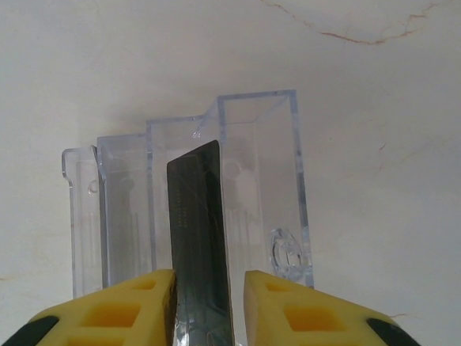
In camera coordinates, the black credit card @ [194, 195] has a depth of 4.3 inches.
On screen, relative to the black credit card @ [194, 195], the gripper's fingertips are lower.
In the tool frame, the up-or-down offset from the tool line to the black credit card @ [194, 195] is 0.6 inches up.
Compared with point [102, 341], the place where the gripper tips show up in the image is higher.
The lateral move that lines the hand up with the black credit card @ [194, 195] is 0.2 inches left.
